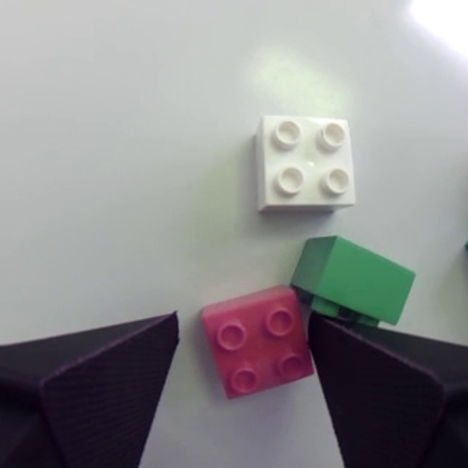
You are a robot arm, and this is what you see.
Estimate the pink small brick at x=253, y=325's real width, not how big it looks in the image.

3.1 centimeters

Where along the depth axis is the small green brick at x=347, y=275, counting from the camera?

9.4 centimeters

